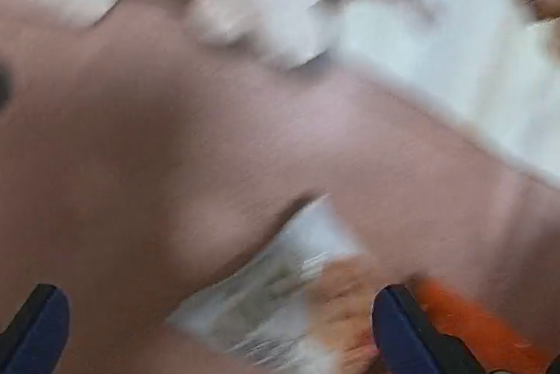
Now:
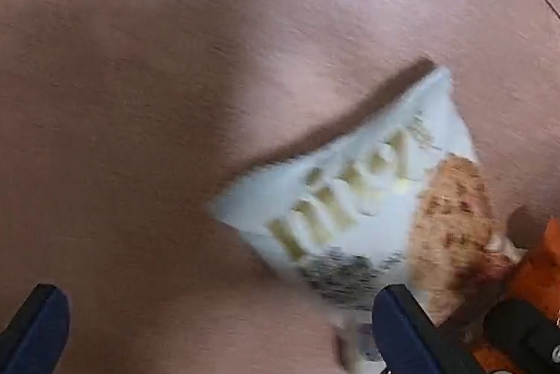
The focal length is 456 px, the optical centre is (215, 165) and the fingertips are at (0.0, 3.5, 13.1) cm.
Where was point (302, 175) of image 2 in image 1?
[228, 289]
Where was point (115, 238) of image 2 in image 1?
[99, 339]
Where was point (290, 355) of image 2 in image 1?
out of view
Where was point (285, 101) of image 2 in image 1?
[208, 238]
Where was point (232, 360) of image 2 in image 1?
out of view
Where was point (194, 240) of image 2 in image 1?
[158, 338]
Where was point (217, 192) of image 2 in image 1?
[171, 310]
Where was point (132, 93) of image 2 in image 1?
[98, 241]
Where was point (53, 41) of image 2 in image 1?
[40, 207]
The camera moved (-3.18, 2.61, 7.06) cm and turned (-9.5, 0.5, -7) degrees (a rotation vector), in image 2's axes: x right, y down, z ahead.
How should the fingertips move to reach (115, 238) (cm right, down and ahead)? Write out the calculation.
Same point in image 1: (99, 339)
Lens distortion: too large to triangulate
Estimated depth ≈ 16.9 cm
Right of the camera = (x − centre x) × depth ÷ focal length = (115 − 215) × 16.9 ÷ 456 = -3.7 cm
Down from the camera = (y − centre y) × depth ÷ focal length = (238 − 165) × 16.9 ÷ 456 = 2.7 cm
From the fingertips = (right, down, depth) − fingertips = (-3.7, 2.7, 16.9) − (0.0, 3.5, 13.1) = (-3.7, -0.8, 3.8) cm
Between the fingers? no
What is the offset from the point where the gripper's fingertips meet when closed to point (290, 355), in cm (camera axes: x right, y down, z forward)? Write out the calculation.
Same point in image 1: out of view, so can't triangulate
Estimated depth ≈ 17.5 cm
Right of the camera ≈ 3.1 cm
Down from the camera ≈ 7.8 cm
From the fingertips = (right, down, depth) − fingertips = (3.1, 7.8, 17.5) − (0.0, 3.5, 13.1) = (3.1, 4.3, 4.4) cm
Between the fingers? no
